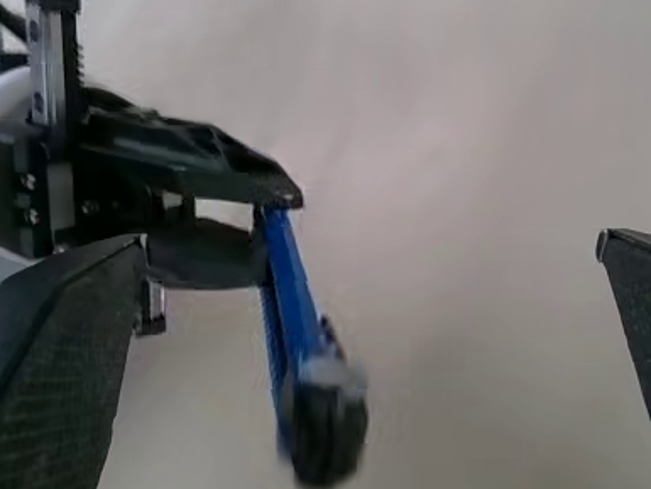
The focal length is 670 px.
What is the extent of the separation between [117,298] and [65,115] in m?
0.11

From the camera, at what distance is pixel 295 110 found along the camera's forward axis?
0.28 meters

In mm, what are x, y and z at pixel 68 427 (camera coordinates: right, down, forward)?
(-28, 20, 74)

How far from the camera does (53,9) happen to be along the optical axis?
0.573 feet

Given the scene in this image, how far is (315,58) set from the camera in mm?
287

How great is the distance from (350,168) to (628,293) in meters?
0.17

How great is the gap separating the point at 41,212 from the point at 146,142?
36 millimetres

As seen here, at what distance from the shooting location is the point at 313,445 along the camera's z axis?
0.11 metres

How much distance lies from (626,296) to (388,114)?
0.17 m

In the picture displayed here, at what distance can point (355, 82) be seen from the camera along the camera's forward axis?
0.27 metres

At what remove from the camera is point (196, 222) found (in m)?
0.20

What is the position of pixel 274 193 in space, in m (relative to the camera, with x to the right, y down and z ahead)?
(-0.012, -0.013, 0.167)

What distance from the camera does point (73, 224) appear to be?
0.635ft

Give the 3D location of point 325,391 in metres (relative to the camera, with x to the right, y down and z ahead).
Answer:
(0.000, 0.023, 0.107)

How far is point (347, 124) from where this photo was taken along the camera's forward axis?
10.40 inches

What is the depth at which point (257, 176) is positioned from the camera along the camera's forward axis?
0.17m

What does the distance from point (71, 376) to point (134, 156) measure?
0.374ft
